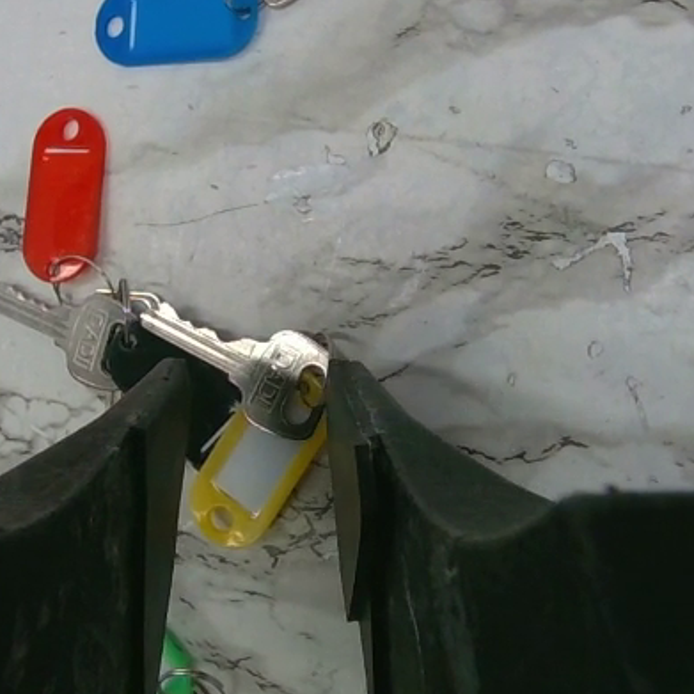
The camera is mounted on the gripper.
After mirroring the image left-to-right, is the red tag at [66, 167] on the right or left side?
(A) right
(B) left
Answer: A
Cropping slivers off the image's upper edge, which object is lost sooner, the red tag at [66, 167] or the blue key at [162, 22]?
(A) the blue key
(B) the red tag
Answer: A
